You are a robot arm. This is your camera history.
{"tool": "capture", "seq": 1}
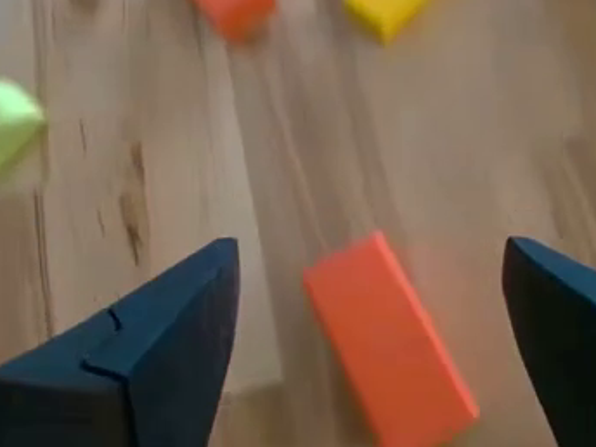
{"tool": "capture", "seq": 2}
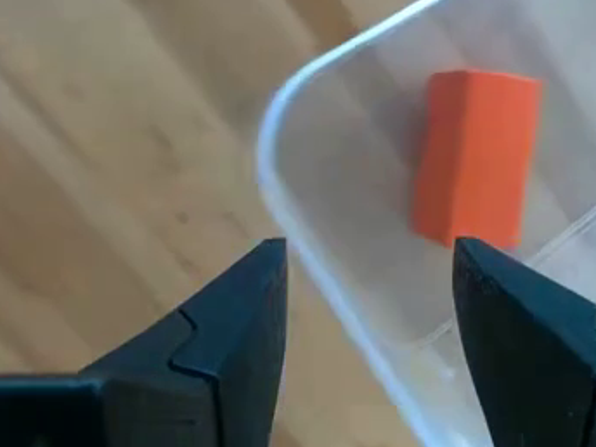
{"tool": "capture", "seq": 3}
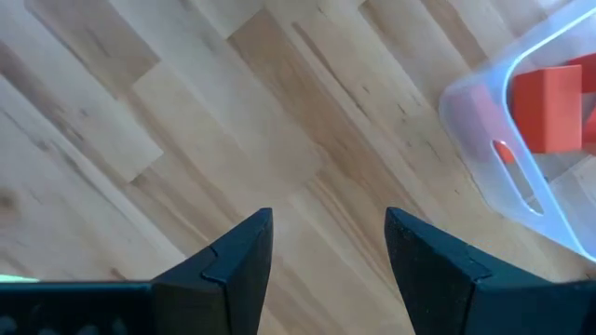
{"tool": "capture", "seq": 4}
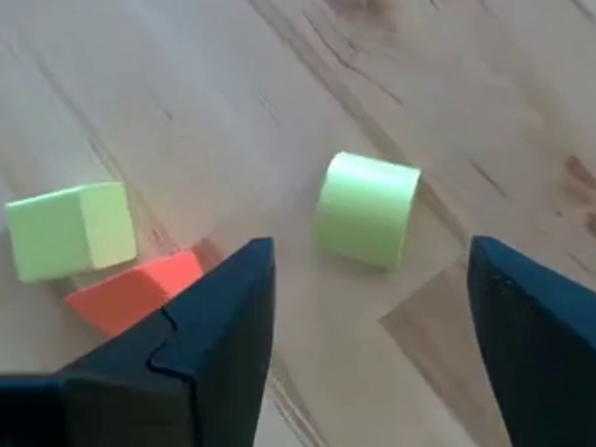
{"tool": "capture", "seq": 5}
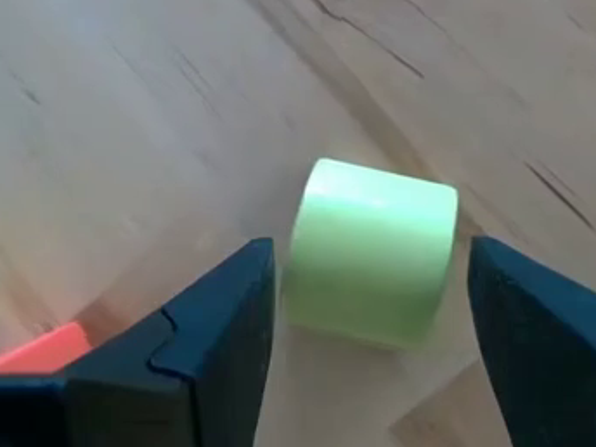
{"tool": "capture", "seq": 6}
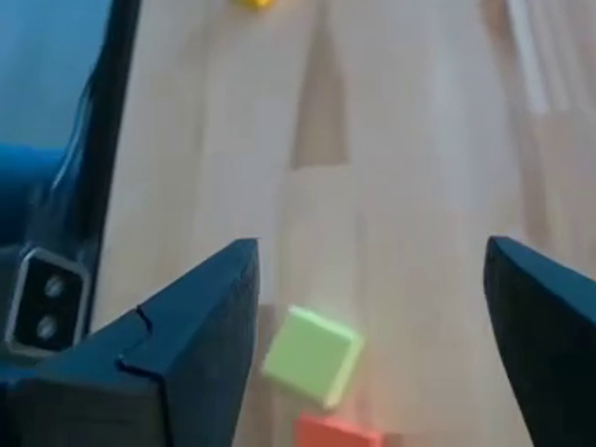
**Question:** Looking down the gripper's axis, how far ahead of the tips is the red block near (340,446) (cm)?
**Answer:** 6.4 cm

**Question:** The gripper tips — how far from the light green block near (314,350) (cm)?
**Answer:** 12.8 cm

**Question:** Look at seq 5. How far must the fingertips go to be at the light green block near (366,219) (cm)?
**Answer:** 0.9 cm

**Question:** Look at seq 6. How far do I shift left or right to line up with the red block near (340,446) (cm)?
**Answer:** left 0.5 cm

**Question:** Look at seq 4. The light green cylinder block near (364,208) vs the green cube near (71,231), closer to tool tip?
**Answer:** the light green cylinder block

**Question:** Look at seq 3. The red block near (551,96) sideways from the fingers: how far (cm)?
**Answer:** right 16.8 cm

